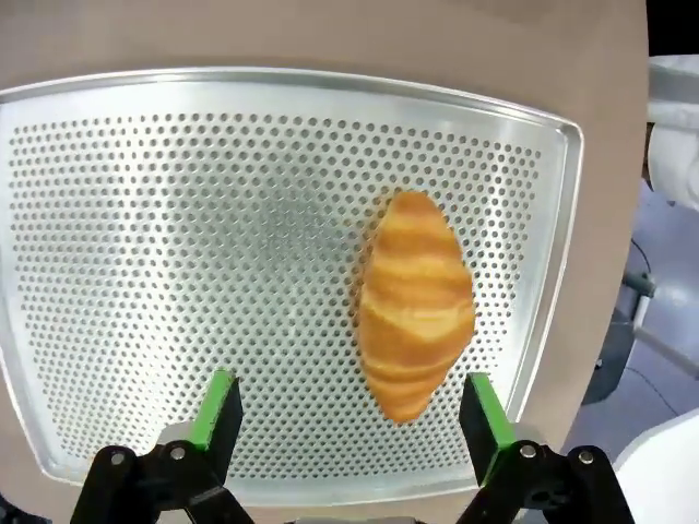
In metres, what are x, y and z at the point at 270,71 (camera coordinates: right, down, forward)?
(-0.042, -0.105, 0.188)

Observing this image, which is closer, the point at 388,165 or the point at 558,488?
the point at 558,488

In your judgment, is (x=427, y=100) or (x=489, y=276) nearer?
(x=427, y=100)

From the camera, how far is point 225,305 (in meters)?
0.230

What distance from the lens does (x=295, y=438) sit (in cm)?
26.8

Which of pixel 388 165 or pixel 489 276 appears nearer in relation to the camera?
pixel 388 165

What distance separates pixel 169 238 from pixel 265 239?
0.058 m

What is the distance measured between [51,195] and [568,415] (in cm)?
44.8

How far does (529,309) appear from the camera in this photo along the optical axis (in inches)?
10.54

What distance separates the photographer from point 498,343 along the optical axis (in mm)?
272

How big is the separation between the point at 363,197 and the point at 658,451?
54.6 cm

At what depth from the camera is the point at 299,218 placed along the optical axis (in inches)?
8.79

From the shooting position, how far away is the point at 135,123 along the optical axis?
192 millimetres

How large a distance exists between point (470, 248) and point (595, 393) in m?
1.030

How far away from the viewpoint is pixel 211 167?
0.684ft

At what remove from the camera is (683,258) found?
141.6 centimetres

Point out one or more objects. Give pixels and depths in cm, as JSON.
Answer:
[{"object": "tray", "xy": [165, 218], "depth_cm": 21.2}, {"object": "croissant", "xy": [414, 305], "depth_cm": 20.0}]

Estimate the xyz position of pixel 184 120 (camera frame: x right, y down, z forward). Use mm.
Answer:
(-93, -84, 198)
